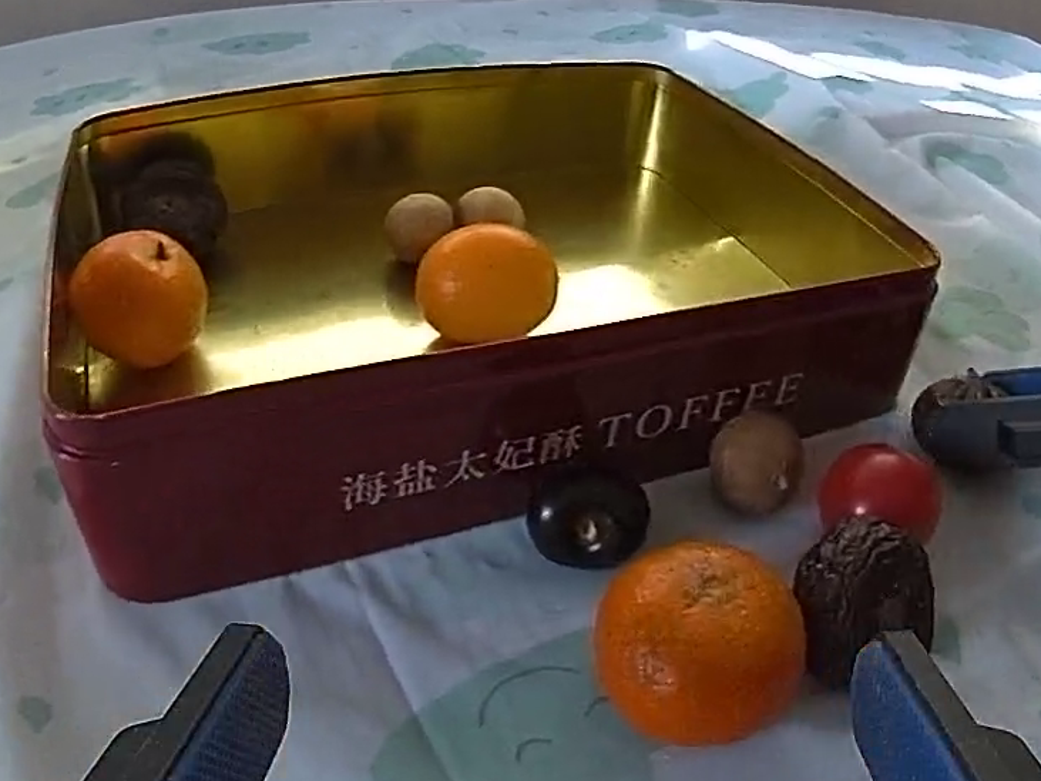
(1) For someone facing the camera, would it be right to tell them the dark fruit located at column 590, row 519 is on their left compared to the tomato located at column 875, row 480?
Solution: no
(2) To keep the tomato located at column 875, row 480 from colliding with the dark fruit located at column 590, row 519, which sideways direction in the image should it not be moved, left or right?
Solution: left
